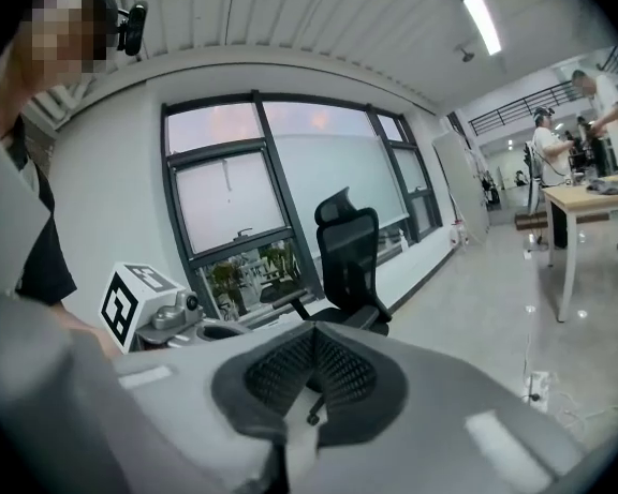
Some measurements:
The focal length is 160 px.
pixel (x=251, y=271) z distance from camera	1.3 m.
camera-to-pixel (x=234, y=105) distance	1.2 m.
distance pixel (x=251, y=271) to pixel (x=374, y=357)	1.3 m.
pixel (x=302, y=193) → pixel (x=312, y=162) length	0.4 m.
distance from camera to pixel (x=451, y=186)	2.0 m.
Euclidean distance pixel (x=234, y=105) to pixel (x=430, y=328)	2.7 m.
